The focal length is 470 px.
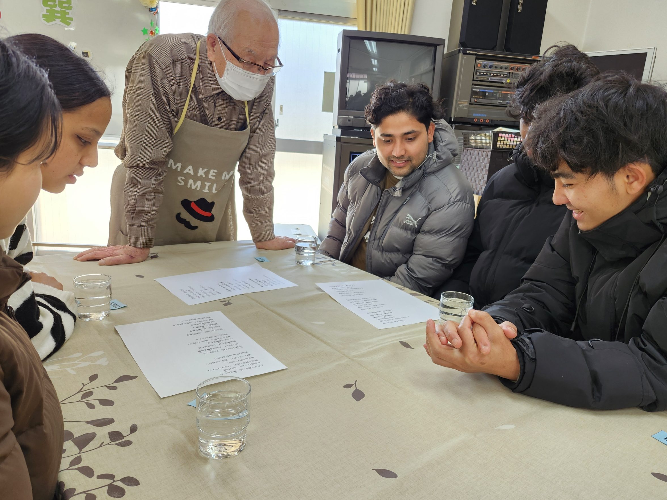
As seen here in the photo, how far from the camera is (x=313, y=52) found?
12.3 feet

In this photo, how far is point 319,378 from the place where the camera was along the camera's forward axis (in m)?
0.77

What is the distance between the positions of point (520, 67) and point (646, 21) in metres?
1.02

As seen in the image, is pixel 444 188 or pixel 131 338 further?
pixel 444 188

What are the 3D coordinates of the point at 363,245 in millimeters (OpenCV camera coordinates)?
(123, -17, 1933)

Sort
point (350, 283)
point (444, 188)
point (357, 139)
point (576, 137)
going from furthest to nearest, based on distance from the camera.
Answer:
1. point (357, 139)
2. point (444, 188)
3. point (350, 283)
4. point (576, 137)

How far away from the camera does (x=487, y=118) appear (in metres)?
3.21

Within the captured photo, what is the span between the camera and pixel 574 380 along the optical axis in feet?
2.33

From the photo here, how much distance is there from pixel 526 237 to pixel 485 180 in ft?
4.42

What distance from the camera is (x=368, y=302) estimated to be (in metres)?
1.16

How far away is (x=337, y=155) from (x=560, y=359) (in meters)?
2.63

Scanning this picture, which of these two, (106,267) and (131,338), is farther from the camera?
(106,267)

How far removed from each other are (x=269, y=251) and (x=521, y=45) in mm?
2614

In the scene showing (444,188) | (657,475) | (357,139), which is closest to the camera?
(657,475)

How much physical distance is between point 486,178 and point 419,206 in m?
1.17

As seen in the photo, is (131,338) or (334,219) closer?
(131,338)

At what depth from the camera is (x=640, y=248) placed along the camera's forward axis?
0.85 m

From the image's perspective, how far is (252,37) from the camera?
149 centimetres

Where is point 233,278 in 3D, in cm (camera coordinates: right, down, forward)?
(-27, 8, 127)

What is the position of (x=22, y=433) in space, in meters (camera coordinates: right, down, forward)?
(-0.32, 0.19, 0.48)

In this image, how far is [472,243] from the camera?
1.69m

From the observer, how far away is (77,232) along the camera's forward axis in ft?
12.1

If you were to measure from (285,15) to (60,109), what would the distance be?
11.5ft
